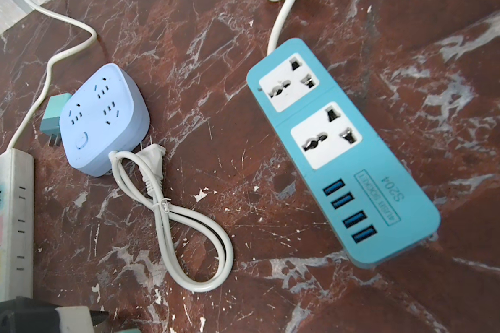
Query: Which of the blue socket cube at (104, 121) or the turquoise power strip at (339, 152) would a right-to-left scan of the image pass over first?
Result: the turquoise power strip
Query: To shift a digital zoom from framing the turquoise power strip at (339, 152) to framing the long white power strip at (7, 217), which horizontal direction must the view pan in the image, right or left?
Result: left
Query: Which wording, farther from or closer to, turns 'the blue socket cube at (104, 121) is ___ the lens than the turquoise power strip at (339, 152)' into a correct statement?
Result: farther from
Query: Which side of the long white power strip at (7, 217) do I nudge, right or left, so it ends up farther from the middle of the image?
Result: right
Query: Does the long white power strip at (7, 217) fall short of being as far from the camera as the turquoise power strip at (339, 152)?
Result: no
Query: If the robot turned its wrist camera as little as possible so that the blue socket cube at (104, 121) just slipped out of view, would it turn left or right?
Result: right
